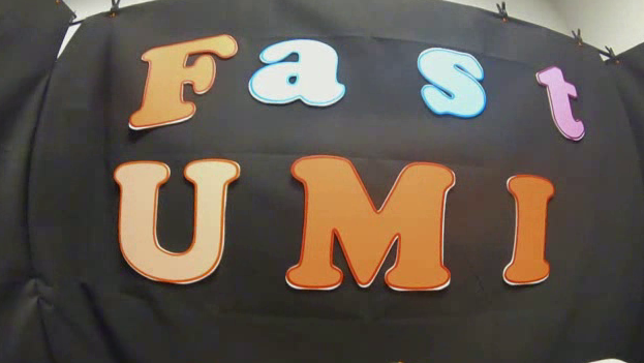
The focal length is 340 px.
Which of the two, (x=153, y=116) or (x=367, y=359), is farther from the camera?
(x=153, y=116)

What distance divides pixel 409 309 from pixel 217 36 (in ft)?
3.21

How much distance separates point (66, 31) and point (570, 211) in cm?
178.9

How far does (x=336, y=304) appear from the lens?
65.2 centimetres

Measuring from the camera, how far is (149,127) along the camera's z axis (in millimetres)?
771

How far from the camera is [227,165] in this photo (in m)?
0.73

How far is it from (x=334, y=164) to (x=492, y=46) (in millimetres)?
685

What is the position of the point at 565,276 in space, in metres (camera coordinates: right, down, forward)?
(0.670, 0.260, 0.683)

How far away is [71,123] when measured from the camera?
2.502 ft

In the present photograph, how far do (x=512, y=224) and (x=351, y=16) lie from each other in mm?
787

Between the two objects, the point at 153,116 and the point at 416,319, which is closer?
the point at 416,319

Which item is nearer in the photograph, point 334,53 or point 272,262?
point 272,262

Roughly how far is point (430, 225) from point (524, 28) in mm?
909

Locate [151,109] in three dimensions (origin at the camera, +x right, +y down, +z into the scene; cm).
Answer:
(-45.3, -23.7, 79.3)

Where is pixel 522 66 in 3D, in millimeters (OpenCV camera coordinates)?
(617, -424, 831)

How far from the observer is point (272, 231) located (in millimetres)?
689

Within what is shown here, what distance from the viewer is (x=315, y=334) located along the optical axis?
0.64 m

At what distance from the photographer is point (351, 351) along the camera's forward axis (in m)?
0.63

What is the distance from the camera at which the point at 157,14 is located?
91.5 centimetres

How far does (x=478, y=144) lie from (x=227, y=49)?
0.73 m

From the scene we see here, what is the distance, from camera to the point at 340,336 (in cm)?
63.6
